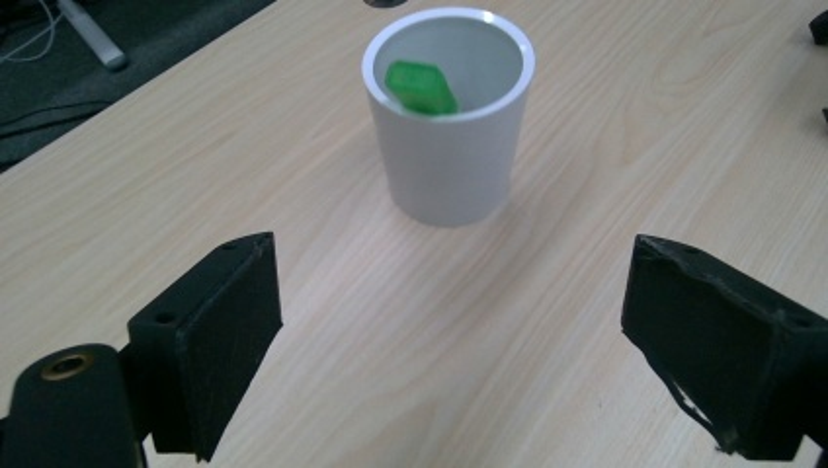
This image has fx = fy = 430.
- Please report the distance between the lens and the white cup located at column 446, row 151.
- about 20.9 cm
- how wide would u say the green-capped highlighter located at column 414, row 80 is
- about 2.9 cm
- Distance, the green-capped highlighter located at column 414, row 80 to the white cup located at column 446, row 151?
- about 3.8 cm
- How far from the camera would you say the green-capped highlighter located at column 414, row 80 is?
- about 18.7 cm
